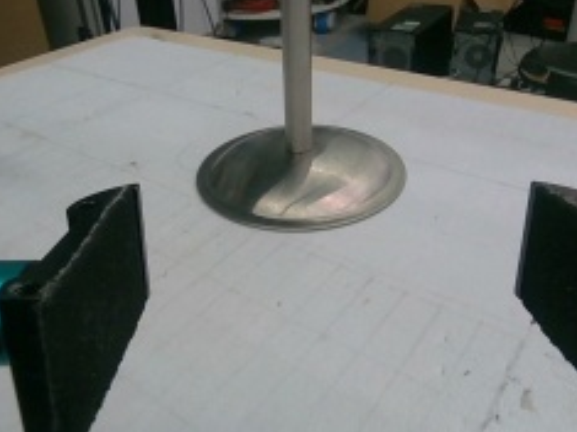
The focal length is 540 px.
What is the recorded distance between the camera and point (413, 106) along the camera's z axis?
1.551 feet

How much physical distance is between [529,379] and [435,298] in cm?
5.8

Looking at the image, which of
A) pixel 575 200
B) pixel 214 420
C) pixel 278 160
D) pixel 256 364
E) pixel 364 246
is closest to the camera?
pixel 575 200

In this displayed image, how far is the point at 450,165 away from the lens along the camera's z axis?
0.38 m

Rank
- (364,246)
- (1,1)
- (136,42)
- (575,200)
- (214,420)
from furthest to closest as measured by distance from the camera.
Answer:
(1,1), (136,42), (364,246), (214,420), (575,200)

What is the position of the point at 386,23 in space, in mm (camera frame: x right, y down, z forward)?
(323, -638, 1746)

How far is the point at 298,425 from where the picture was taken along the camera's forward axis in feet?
0.71

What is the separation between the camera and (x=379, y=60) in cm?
173.1

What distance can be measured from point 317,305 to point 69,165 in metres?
0.24

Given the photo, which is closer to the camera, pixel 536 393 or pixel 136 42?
pixel 536 393

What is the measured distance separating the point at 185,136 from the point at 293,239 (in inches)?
6.80

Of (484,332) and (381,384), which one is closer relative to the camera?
(381,384)

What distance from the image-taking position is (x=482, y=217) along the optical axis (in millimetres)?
330

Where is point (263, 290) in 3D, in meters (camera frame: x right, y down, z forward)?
(-0.013, 0.039, 0.284)

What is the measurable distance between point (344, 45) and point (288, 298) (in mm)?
2726

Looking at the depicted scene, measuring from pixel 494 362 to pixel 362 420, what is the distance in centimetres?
6.7

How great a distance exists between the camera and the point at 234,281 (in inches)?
11.45

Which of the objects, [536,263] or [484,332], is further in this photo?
[484,332]

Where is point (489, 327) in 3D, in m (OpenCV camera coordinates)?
(0.095, 0.053, 0.256)

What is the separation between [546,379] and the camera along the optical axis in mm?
231

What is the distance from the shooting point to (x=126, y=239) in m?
0.09

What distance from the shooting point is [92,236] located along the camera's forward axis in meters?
0.08

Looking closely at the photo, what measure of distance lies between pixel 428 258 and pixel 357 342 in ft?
0.25
